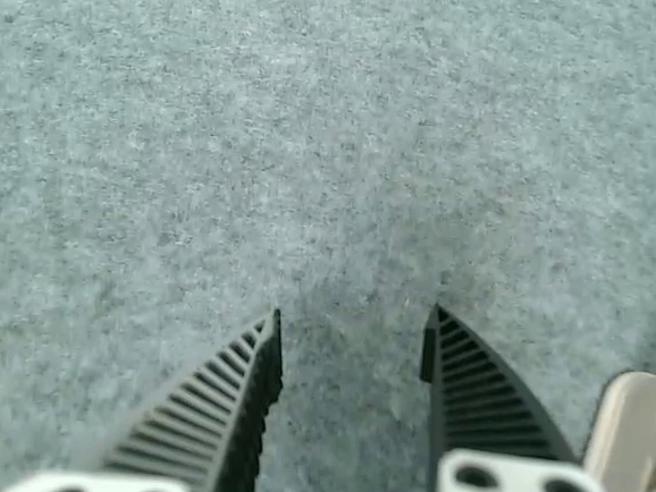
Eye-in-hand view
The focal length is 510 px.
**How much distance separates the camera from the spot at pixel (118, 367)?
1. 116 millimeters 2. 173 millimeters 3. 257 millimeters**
2

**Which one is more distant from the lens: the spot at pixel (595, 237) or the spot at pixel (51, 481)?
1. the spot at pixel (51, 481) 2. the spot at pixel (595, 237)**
2

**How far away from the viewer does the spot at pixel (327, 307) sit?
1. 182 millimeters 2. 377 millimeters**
1

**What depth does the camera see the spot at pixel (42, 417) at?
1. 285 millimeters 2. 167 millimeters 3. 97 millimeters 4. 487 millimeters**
2

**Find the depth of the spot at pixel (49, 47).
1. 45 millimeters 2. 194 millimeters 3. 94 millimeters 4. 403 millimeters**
2

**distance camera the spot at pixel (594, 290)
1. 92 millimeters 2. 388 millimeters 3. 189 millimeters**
3

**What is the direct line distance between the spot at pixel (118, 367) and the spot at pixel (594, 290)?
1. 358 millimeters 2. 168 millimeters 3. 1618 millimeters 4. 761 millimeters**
2

